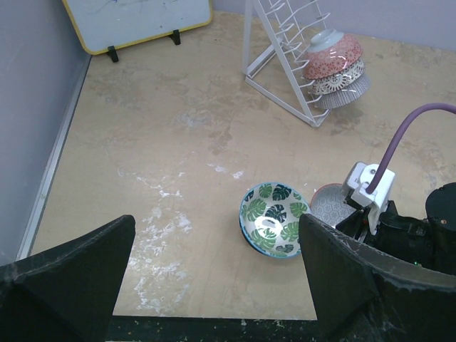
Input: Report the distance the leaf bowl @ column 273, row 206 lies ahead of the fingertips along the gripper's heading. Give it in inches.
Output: 8.0 in
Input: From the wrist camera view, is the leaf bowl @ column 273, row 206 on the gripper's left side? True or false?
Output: false
